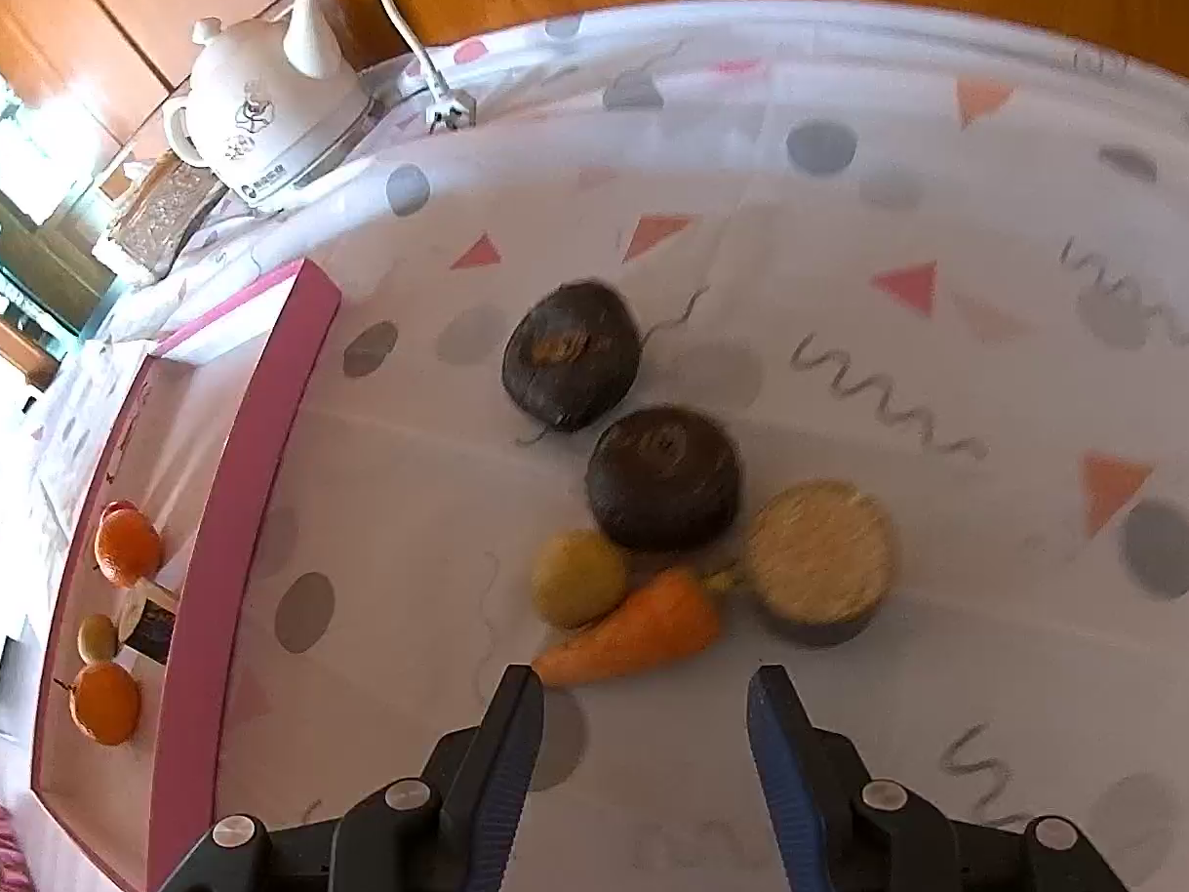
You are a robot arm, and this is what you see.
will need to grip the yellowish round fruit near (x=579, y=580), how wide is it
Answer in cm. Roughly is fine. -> 3 centimetres
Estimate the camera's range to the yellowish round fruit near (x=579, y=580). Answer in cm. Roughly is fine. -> 15 centimetres
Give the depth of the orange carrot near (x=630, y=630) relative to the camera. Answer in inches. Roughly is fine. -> 6 inches
